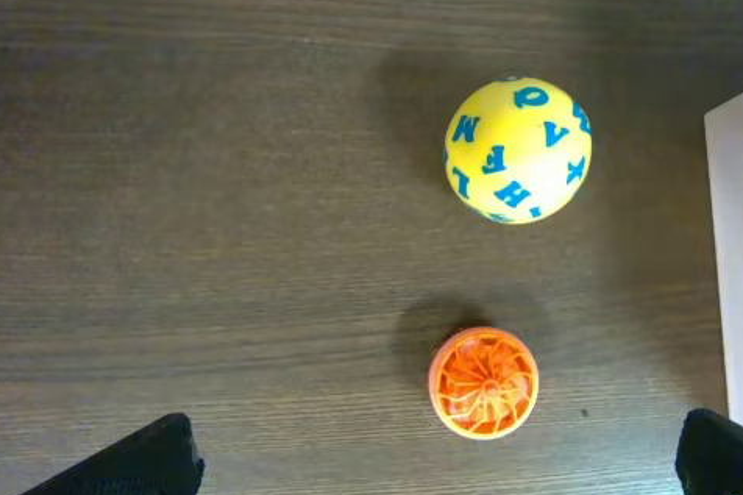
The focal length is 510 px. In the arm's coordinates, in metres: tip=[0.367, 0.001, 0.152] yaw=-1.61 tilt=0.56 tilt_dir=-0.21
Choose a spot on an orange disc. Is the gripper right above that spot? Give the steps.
Orange disc: at (484, 370)
Where the gripper would land: (407, 357)
Offset right in the image ≈ 0.034 m
Offset up in the image ≈ -0.005 m
Image right, in the arm's axes = (cos(yaw), sin(yaw)) = (cos(-1.61), sin(-1.61)) = (-0.039, -0.999)
Image up, in the arm's axes = (-sin(yaw), cos(yaw)) = (0.999, -0.039)
Move = offset right × image right + offset up × image up = 0.034 × (-0.039, -0.999) + (-0.005) × (0.999, -0.039) = (-0.006, -0.034) m
Goal = tip + move = (0.367, 0.001) + (-0.006, -0.034) = (0.361, -0.033) m
Distance to move = √((-0.006)² + (-0.034)²) = 0.035 m
Lined up (within 0.02 m)? 0.035 ≥ 0.02, so no
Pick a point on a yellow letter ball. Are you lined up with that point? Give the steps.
Yellow letter ball: at (520, 127)
Where the gripper would land: (407, 357)
Offset right in the image ≈ 0.041 m
Offset up in the image ≈ 0.097 m
Image right, in the arm's axes = (cos(yaw), sin(yaw)) = (cos(-1.61), sin(-1.61)) = (-0.039, -0.999)
Image up, in the arm's axes = (-sin(yaw), cos(yaw)) = (0.999, -0.039)
Move = offset right × image right + offset up × image up = 0.041 × (-0.039, -0.999) + 0.097 × (0.999, -0.039) = (0.095, -0.045) m
Goal = tip + move = (0.367, 0.001) + (0.095, -0.045) = (0.462, -0.044) m
Distance to move = √(0.095² + (-0.045)²) = 0.105 m
Lined up (within 0.02 m)? 0.105 ≥ 0.02, so no
